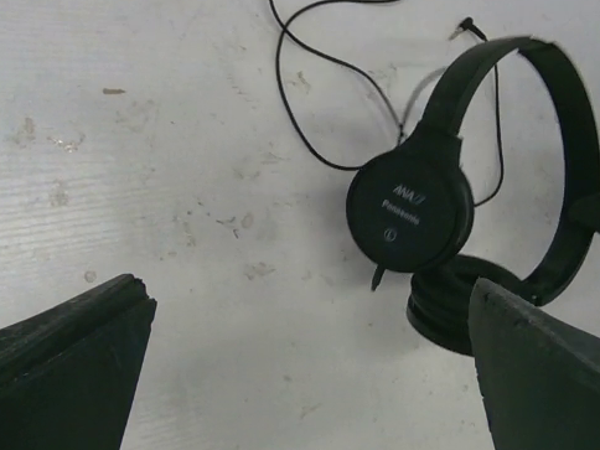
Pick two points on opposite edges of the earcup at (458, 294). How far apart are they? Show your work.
Real size: about 5.6 cm
Opposite edges: (424, 336), (486, 261)
Size in the image = sqrt((486 - 424)^2 + (336 - 261)^2) = 97 px
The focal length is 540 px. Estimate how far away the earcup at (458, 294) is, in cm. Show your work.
Depth = focal length * real size / size in the image = 540 * 5.6 / 97 = 31.2 cm
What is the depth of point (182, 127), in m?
0.337
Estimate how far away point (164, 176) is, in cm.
32.9
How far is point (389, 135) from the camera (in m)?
0.407
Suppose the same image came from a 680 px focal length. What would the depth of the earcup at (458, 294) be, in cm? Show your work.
Depth = focal length * real size / size in the image = 680 * 5.6 / 97 = 39.3 cm
